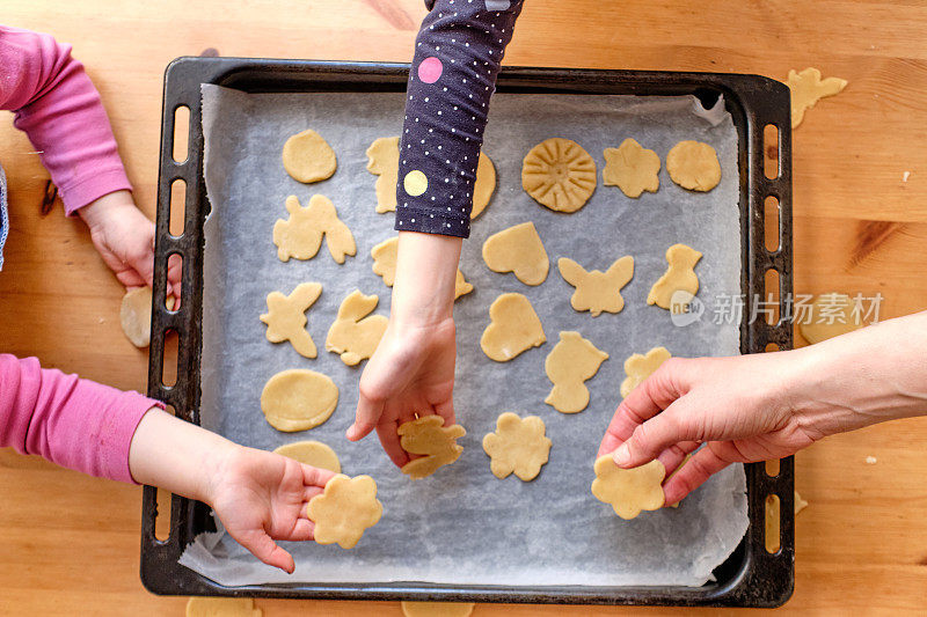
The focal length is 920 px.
Q1. I'm about to grab the black baking tray seen at (x=363, y=76). How wide is it (inches)? No need to be exact. Just the number.
A1. 17

Q2. How wide should I open the fingers to get around the round cookie seen at (x=559, y=175) (inches)? No need to be exact. Just the number.
A2. 2

Q3. How much is the width of the white parchment paper seen at (x=464, y=489) (inches)? No need to be exact. Just the number.
A3. 16

Q4. Test: the bunny-shaped cookie seen at (x=356, y=329) width greater than 2.9 inches?
A4. nope

